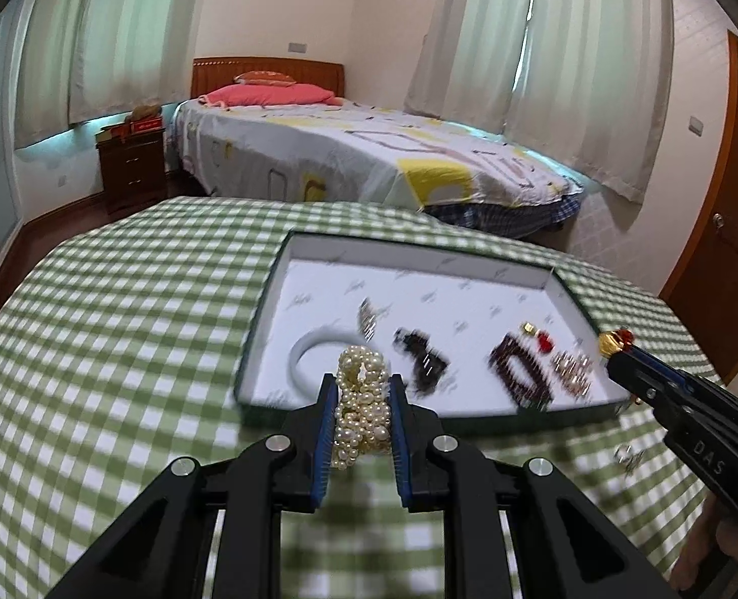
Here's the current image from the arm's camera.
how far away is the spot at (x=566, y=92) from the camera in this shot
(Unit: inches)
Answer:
around 43.7 inches
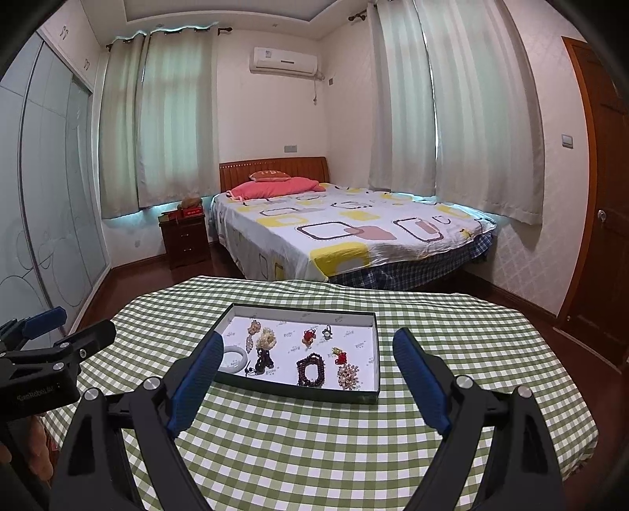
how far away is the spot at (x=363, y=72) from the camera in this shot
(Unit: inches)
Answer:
around 73.4 inches
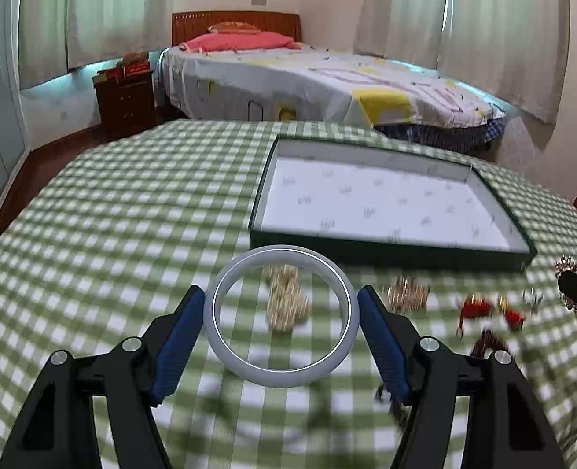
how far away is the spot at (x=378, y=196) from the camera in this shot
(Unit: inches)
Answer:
around 12.9 inches
